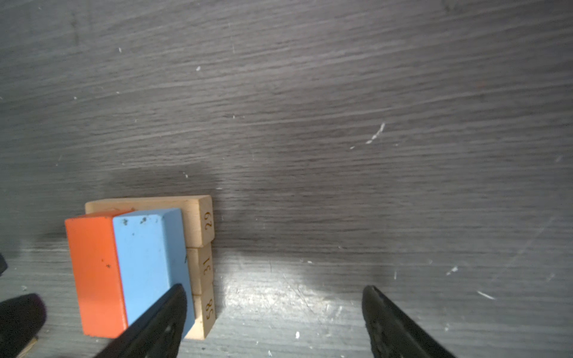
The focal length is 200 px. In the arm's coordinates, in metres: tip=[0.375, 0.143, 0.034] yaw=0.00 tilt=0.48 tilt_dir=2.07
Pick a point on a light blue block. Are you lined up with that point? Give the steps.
Light blue block: pixel (150, 240)
Spot straight below the gripper: (283, 271)
Error right in the picture ≈ -0.059 m
Error up in the picture ≈ 0.023 m
Picture right, in the arm's axes = (cos(yaw), sin(yaw)) = (cos(0.00), sin(0.00)) = (1.000, 0.000)
Picture up, in the arm's axes = (-sin(yaw), cos(yaw)) = (0.000, 1.000)
Move = error right × picture right + error up × picture up = -0.059 × (1.000, 0.000) + 0.023 × (0.000, 1.000) = (-0.059, 0.023) m
Target = tip + move = (0.375, 0.143) + (-0.059, 0.023) = (0.316, 0.166) m
Length of the move = √((-0.059)² + 0.023²) = 0.063 m
Lined up (within 0.02 m)? 0.063 ≥ 0.02, so no
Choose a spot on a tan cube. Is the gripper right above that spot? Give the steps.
Tan cube: pixel (203, 302)
Spot straight below the gripper: (283, 271)
Error right in the picture ≈ -0.044 m
Error up in the picture ≈ -0.017 m
Picture right, in the arm's axes = (cos(yaw), sin(yaw)) = (cos(0.00), sin(0.00)) = (1.000, 0.000)
Picture up, in the arm's axes = (-sin(yaw), cos(yaw)) = (0.000, 1.000)
Move = error right × picture right + error up × picture up = -0.044 × (1.000, 0.000) + (-0.017) × (0.000, 1.000) = (-0.044, -0.017) m
Target = tip + move = (0.375, 0.143) + (-0.044, -0.017) = (0.331, 0.126) m
Length of the move = √((-0.044)² + (-0.017)²) = 0.047 m
Lined up (within 0.02 m)? 0.047 ≥ 0.02, so no
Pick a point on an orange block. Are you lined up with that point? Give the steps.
Orange block: pixel (88, 229)
Spot straight below the gripper: (283, 271)
Error right in the picture ≈ -0.095 m
Error up in the picture ≈ 0.026 m
Picture right, in the arm's axes = (cos(yaw), sin(yaw)) = (cos(0.00), sin(0.00)) = (1.000, 0.000)
Picture up, in the arm's axes = (-sin(yaw), cos(yaw)) = (0.000, 1.000)
Move = error right × picture right + error up × picture up = -0.095 × (1.000, 0.000) + 0.026 × (0.000, 1.000) = (-0.095, 0.026) m
Target = tip + move = (0.375, 0.143) + (-0.095, 0.026) = (0.280, 0.169) m
Length of the move = √((-0.095)² + 0.026²) = 0.098 m
Lined up (within 0.02 m)? 0.098 ≥ 0.02, so no
